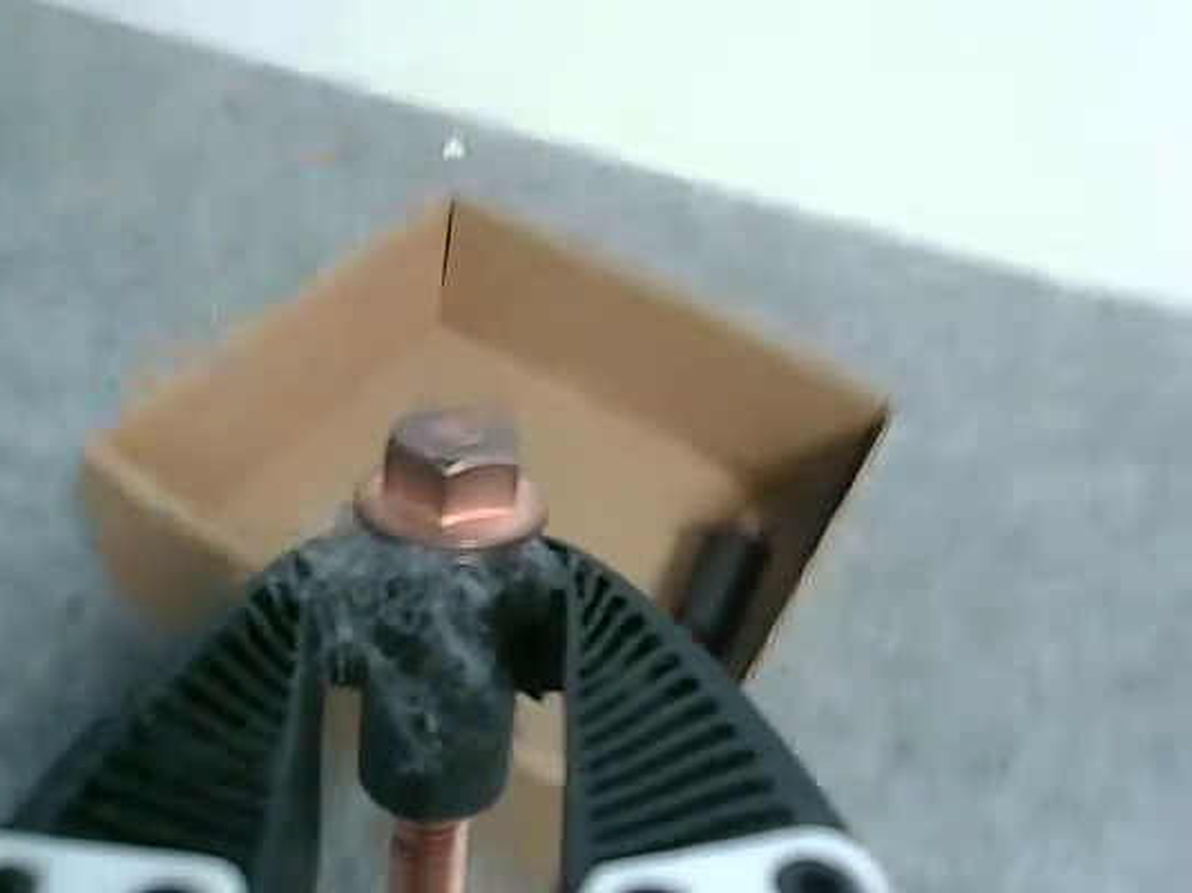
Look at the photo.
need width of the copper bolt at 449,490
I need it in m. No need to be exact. The breadth of the copper bolt at 449,490 is about 0.02 m.
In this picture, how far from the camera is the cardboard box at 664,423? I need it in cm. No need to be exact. The cardboard box at 664,423 lies at roughly 33 cm from the camera.
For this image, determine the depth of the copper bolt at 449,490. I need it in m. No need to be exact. In this image, the depth of the copper bolt at 449,490 is roughly 0.10 m.
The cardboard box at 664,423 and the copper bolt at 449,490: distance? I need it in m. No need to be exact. A straight line from the cardboard box at 664,423 to the copper bolt at 449,490 would be 0.23 m long.
